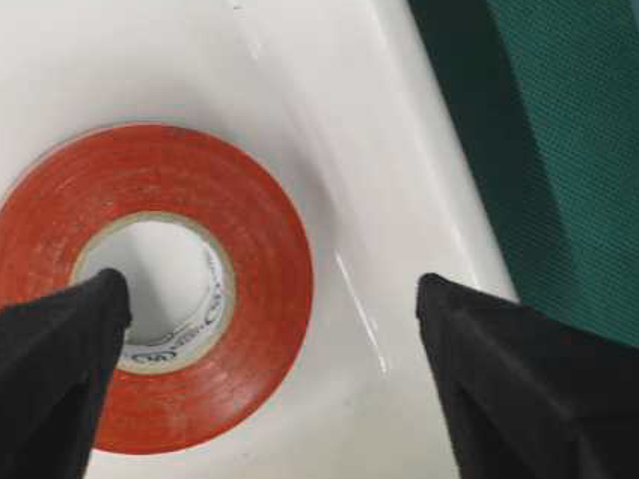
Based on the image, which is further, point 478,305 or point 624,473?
point 478,305

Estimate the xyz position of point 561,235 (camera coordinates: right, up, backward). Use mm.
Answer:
(62, 1, -253)

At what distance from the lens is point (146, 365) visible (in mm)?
222

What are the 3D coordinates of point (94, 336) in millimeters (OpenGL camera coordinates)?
(-30, -13, -129)

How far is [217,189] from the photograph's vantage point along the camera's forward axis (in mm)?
220

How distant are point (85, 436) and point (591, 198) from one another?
0.165 meters

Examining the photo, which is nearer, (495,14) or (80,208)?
(80,208)

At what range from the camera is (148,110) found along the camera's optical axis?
0.756ft

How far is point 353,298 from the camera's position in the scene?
0.252 meters

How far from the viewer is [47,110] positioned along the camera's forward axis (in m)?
0.224

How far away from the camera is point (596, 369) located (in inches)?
4.15

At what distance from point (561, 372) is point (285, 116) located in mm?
144

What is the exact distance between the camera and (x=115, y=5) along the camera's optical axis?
22.6cm

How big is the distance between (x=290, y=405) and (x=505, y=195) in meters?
0.077

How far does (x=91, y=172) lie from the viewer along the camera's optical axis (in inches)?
8.32

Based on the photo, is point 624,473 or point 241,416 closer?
point 624,473

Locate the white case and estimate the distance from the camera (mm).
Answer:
(321, 189), 243 mm

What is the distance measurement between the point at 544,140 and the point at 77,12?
4.64 inches
